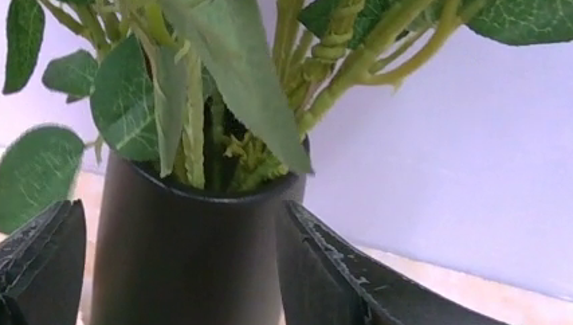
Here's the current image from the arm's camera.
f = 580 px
- How far is the spot at (122, 114) located from the spot at (376, 289)?
A) 17 centimetres B) 8 centimetres
- B
- Is it the spot at (116, 110) or the spot at (62, 71) that's farther from the camera?
A) the spot at (116, 110) B) the spot at (62, 71)
- B
- What is the distance between the spot at (116, 110) and the spot at (283, 184), measured point to point?
A) 5 centimetres B) 7 centimetres
- B
- I need to know which of the spot at (283, 184) and the spot at (122, 114) is farther from the camera.
A) the spot at (283, 184) B) the spot at (122, 114)
- A
- Figure out whether the spot at (336, 40) or the spot at (376, 289) is nearer the camera.
A) the spot at (336, 40) B) the spot at (376, 289)
- B
- distance camera the spot at (28, 267)
A) 14 centimetres B) 9 centimetres
- B
